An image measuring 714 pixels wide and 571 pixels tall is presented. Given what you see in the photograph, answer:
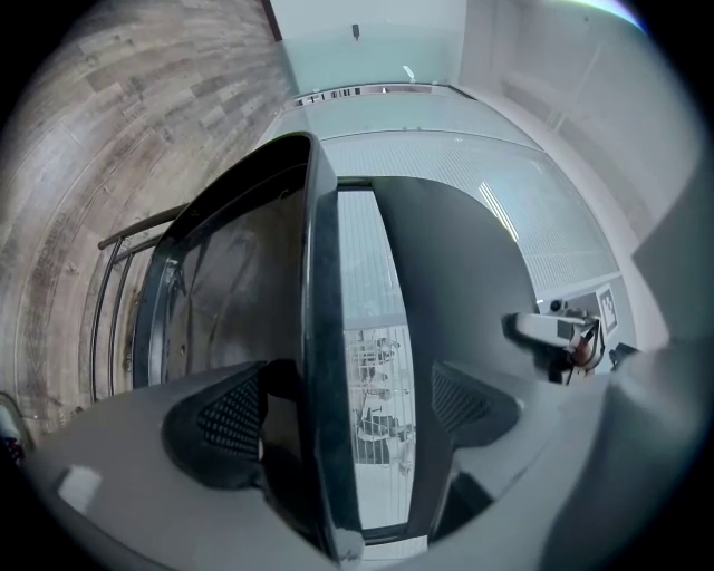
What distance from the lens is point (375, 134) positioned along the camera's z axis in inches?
30.02

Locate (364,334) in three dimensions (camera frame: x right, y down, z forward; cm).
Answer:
(2.5, 13.2, 44.6)

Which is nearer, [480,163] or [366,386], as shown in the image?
[366,386]

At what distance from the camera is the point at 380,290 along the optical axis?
48.8 centimetres

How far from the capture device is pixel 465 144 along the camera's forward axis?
660mm

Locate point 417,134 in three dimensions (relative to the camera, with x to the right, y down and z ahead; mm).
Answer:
(355, -855, 722)

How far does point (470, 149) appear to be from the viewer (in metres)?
0.641

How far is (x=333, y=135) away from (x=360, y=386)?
1.238 metres

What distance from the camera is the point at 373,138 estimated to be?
0.749 m

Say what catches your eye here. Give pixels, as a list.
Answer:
- seat (319, 334)

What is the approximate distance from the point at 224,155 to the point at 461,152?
1.273 m

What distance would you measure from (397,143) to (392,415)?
1135 mm

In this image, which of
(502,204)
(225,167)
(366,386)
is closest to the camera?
(366,386)

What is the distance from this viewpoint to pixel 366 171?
663mm

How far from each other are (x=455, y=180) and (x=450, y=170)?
71 mm

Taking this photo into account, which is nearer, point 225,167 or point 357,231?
point 357,231

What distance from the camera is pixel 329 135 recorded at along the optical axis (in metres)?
0.805

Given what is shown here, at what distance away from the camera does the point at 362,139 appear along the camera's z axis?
75.7cm
